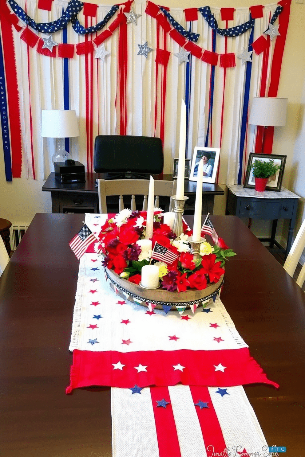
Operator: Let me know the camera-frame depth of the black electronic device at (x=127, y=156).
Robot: Roughly 4.31 m from the viewpoint.
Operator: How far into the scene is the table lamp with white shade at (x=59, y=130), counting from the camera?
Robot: 4.15 m, roughly.
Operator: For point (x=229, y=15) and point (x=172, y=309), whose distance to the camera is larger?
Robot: I think point (x=229, y=15).
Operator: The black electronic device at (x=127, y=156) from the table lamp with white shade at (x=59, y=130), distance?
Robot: Estimated: 0.50 m.
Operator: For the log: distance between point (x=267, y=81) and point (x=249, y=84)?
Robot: Around 0.13 m.
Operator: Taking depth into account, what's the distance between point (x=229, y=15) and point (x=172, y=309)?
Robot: Straight line: 2.55 m.
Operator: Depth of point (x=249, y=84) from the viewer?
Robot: Close to 4.44 m.
